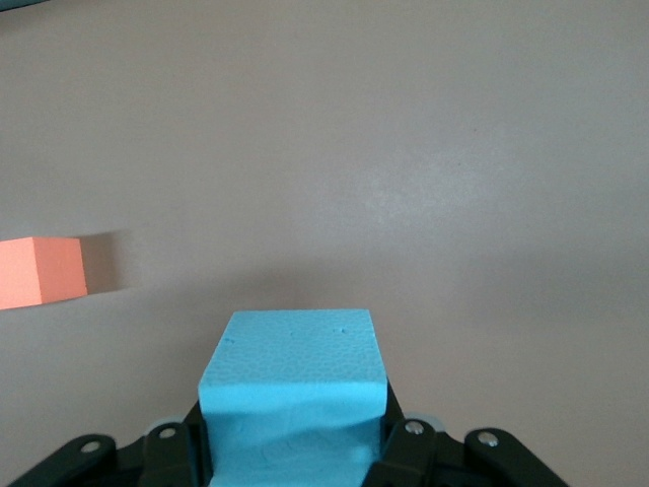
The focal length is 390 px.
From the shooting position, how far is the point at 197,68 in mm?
391

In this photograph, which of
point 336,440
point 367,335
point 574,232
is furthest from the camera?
point 574,232

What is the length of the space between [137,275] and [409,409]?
0.30m

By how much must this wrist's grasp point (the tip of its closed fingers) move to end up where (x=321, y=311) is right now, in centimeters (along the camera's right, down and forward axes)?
(0.9, -3.1, 0.4)

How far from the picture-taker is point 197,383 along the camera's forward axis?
1.303 feet

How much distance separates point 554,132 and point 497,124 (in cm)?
5.5

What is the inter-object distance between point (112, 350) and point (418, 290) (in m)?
0.32

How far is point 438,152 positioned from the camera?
383 millimetres

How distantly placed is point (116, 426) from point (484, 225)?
425 millimetres

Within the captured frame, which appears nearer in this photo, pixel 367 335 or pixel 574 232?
pixel 367 335

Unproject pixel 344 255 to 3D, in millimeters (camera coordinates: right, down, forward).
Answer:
(17, 10, 389)

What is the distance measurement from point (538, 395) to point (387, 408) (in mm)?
334

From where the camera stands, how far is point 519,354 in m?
0.38

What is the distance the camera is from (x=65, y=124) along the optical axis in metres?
0.40

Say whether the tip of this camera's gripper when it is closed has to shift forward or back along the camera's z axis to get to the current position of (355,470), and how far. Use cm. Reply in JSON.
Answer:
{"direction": "back", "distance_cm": 4.3}

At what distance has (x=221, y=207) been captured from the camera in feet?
1.29

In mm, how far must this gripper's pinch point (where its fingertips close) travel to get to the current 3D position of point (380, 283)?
234

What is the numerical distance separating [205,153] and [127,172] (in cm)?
8.3

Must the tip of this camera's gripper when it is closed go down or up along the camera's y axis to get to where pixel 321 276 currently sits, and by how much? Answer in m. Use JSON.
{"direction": "up", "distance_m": 0.029}

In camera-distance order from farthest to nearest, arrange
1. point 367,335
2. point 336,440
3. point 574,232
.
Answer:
point 574,232
point 367,335
point 336,440

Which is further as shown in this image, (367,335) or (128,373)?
(128,373)

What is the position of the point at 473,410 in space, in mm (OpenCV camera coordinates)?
(145, 163, 386)

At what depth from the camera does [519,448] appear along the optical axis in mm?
102

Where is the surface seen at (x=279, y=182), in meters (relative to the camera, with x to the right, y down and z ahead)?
(-0.047, -0.063, 0.390)

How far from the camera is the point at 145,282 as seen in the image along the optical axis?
39.8cm

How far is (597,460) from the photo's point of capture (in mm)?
382

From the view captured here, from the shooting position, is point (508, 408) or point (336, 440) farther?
point (508, 408)
